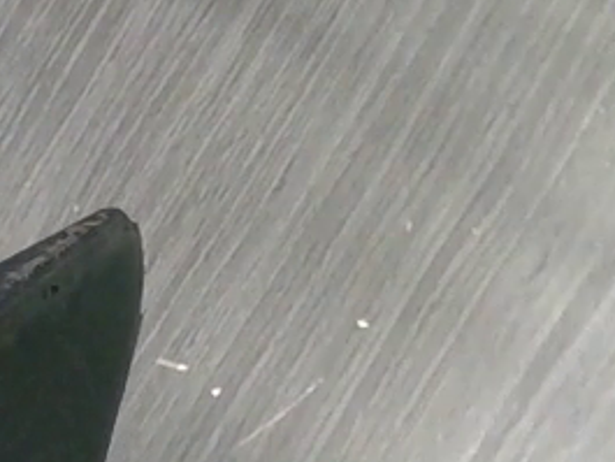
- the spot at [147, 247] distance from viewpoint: 359 millimetres
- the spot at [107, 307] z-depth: 142 millimetres
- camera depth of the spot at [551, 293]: 333 millimetres
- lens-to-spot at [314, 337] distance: 351 millimetres
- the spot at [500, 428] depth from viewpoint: 341 millimetres
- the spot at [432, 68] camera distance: 333 millimetres
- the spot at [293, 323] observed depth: 352 millimetres
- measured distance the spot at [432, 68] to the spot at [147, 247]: 116 millimetres
